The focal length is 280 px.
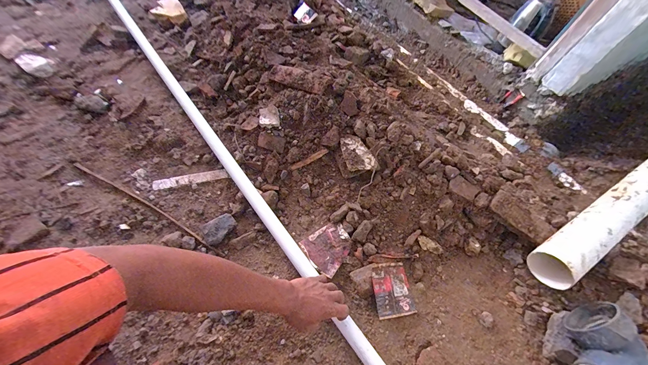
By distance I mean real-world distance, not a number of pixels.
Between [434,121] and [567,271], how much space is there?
60.1 cm

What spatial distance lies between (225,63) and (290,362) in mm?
830

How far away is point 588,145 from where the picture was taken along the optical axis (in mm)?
1056

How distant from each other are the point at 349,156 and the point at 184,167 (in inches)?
16.69

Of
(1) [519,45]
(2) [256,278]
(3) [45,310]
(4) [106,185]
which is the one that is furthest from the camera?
(1) [519,45]

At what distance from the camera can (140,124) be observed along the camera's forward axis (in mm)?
763

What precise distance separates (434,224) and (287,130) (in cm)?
44.0

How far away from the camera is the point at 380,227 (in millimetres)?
664

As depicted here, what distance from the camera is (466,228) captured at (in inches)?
27.56

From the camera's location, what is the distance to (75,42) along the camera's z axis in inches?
38.24

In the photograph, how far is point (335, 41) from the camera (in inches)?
43.82

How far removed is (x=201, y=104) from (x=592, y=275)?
109.0cm

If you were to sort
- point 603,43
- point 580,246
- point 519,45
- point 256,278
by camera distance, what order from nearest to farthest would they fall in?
point 256,278 < point 580,246 < point 603,43 < point 519,45

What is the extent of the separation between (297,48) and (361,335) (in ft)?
2.588

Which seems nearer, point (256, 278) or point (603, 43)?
point (256, 278)

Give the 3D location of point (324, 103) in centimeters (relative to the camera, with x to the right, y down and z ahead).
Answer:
(0.1, -20.9, 72.9)

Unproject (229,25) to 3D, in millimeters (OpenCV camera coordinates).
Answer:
(-322, -535, 944)

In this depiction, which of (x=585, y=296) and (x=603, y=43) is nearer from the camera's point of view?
(x=585, y=296)

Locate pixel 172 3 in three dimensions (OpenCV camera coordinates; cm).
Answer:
(-55.5, -65.5, 101.2)

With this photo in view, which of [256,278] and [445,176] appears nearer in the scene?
[256,278]

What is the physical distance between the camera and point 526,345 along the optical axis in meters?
0.591

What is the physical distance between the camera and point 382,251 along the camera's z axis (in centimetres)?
64.7

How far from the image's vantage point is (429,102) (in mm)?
1072
